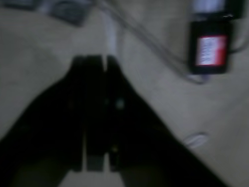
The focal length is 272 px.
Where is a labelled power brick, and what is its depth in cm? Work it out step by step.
Pixel: (209, 49)
Edges: (208, 74), (212, 20)
Size in the image = sqrt((212 - 208)**2 + (74 - 20)**2) = 54 px
Real size ~ 13.1 cm
Distance = focal length * real size / size in the image = 272 * 13.1 / 54 = 66.0 cm
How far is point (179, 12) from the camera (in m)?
0.68
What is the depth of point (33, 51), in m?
0.76
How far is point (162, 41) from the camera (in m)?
0.72
